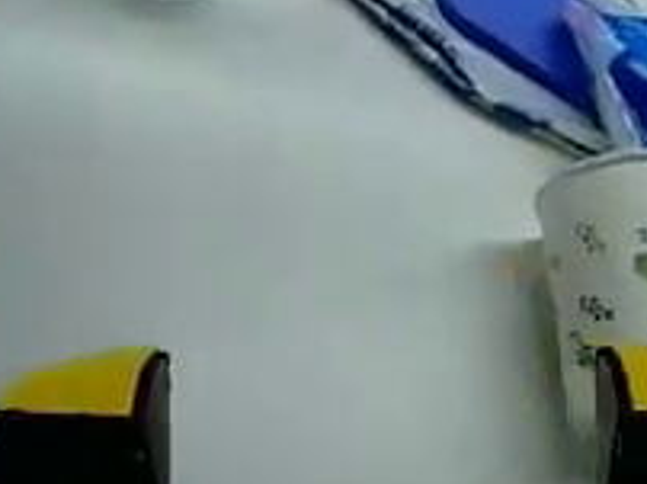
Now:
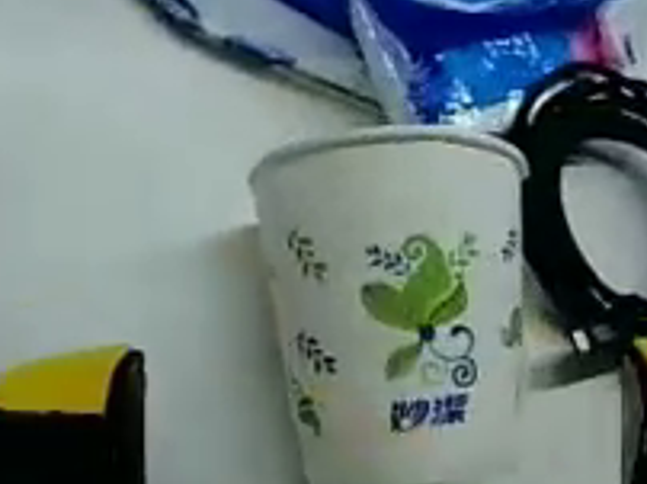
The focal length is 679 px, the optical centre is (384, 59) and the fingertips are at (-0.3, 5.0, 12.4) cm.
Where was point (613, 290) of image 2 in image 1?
out of view
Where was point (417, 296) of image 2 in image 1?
out of view
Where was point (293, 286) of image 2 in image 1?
[576, 265]
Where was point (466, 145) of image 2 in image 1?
out of view
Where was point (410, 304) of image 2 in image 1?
out of view
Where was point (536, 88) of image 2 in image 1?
out of view
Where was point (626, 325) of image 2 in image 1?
out of view
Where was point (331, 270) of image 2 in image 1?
[610, 247]
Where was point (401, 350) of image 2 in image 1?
out of view
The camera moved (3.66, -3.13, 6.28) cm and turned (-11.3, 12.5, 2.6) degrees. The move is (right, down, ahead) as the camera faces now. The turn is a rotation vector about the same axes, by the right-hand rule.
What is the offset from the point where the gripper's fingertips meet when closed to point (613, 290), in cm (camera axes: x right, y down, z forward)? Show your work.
Same point in image 1: out of view, so can't triangulate
Depth by eye ≈ 23.0 cm
Right of the camera ≈ 8.4 cm
Down from the camera ≈ 8.5 cm
Offset = (right, down, depth) − fingertips = (8.4, 8.5, 23.0) − (-0.3, 5.0, 12.4) = (8.7, 3.5, 10.6) cm
Between the fingers? no
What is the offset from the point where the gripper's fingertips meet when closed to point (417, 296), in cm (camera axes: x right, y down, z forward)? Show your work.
Same point in image 1: out of view, so can't triangulate
Depth by eye ≈ 13.7 cm
Right of the camera ≈ 0.7 cm
Down from the camera ≈ 5.0 cm
Offset = (right, down, depth) − fingertips = (0.7, 5.0, 13.7) − (-0.3, 5.0, 12.4) = (1.0, 0.0, 1.3) cm
Between the fingers? maybe
